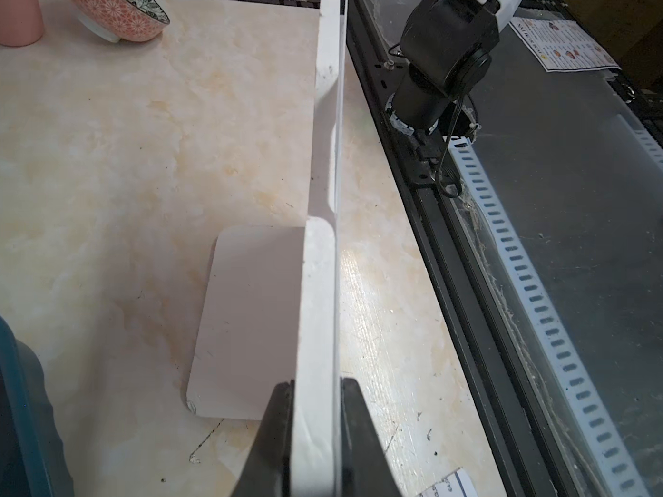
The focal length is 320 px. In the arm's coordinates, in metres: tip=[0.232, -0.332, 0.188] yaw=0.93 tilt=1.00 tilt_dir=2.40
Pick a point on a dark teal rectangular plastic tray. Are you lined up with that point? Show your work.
Dark teal rectangular plastic tray: at (0, 327)
Where the gripper would land if lowered straight down: (310, 402)
Offset right in the image ≈ -0.162 m
Offset up in the image ≈ 0.039 m
Image right, in the arm's axes = (cos(yaw), sin(yaw)) = (cos(0.93), sin(0.93)) = (0.598, 0.802)
Image up, in the arm's axes = (-sin(yaw), cos(yaw)) = (-0.802, 0.598)
Move = offset right · image right + offset up · image up = -0.162 · (0.598, 0.802) + 0.039 · (-0.802, 0.598) = (-0.128, -0.107) m
Target = tip + move = (0.232, -0.332) + (-0.128, -0.107) = (0.104, -0.439) m
Length of the move = √((-0.128)² + (-0.107)²) = 0.167 m
Lined up (within 0.02 m)? 0.167 ≥ 0.02, so no
